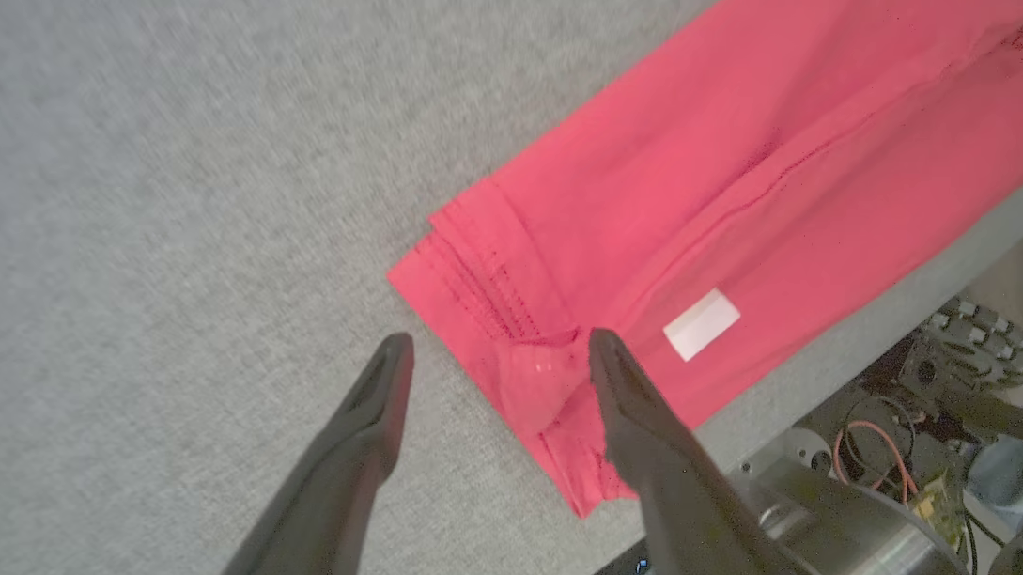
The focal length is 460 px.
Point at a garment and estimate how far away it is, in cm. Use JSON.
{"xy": [789, 156], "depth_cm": 15.3}
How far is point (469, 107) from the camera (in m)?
0.147
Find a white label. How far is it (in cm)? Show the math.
Position in the image: (710, 316)
Edge pixels: (673, 346), (729, 301)
Size in pixels = sqrt((729 - 673)^2 + (346 - 301)^2) = 72 px
Real size: about 2.7 cm
Depth = focal length * real size / size in pixels = 460 * 2.7 / 72 = 17.2 cm
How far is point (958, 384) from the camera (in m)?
0.461
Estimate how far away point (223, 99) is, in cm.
13.4
